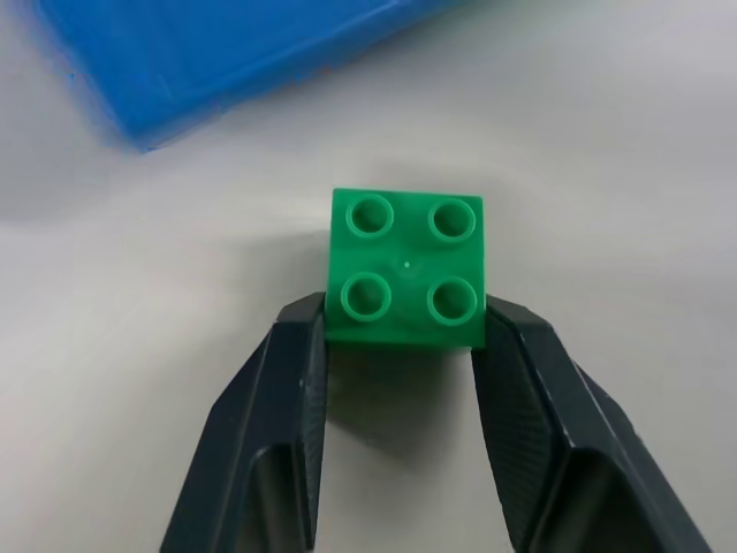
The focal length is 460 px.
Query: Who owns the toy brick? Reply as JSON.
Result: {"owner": null, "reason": "can't tell from the photo"}
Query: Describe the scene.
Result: A dark two-fingered gripper holds a green toy brick with four round hollow studs above a pale surface. A blurry blue object is partly visible at the upper left.
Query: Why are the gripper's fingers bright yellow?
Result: The gripper's fingers are actually dark, close to black, not yellow.
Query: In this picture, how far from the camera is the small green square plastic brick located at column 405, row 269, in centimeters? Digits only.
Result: 9
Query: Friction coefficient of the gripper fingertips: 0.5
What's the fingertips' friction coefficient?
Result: It's 0.5.
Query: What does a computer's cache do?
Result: It keeps frequently used data close at hand so it can be accessed faster.
